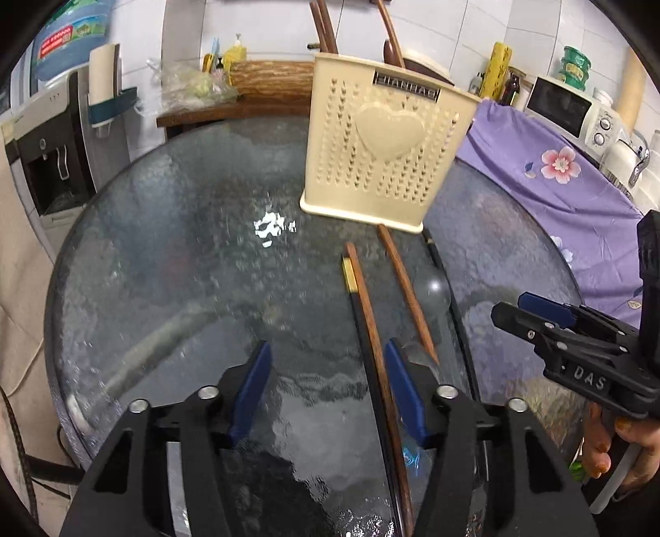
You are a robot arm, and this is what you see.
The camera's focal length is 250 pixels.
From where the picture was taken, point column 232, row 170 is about 30 cm away.
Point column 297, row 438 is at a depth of 12 cm.
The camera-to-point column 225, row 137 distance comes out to 39 cm.
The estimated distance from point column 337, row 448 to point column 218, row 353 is 9 cm.
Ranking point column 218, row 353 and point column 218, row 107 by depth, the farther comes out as point column 218, row 107.
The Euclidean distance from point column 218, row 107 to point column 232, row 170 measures 49 cm.
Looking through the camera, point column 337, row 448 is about 12 cm away.
